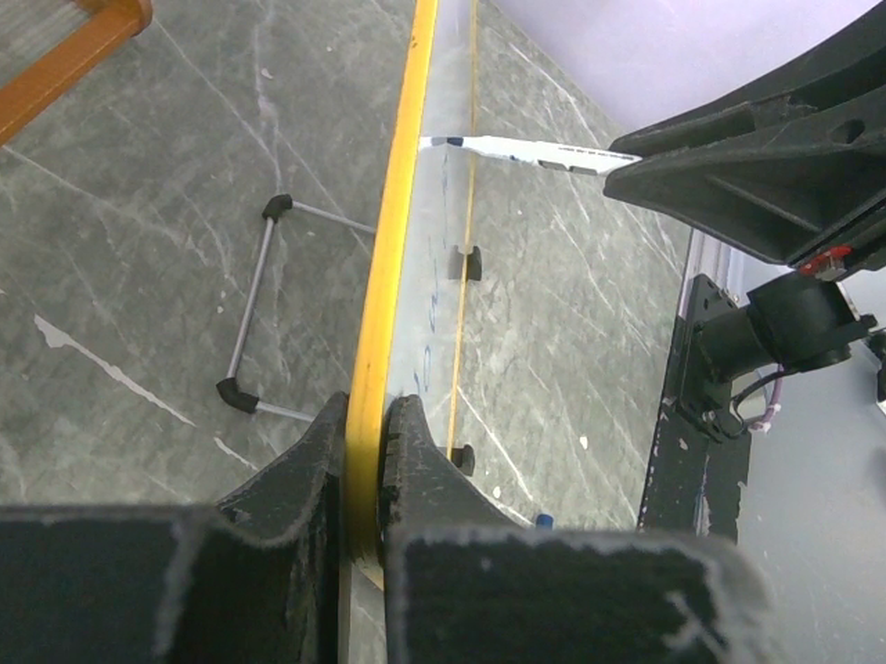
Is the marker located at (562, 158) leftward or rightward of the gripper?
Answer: right
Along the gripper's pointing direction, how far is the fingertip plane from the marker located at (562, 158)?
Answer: 122 millimetres
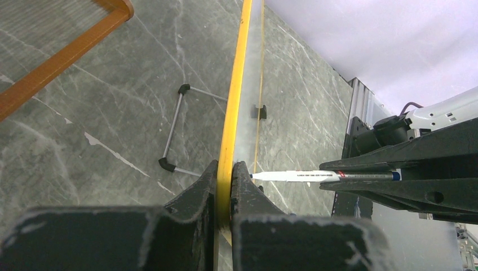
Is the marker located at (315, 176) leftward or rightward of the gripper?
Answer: right
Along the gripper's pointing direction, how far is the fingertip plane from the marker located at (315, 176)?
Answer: 24 millimetres
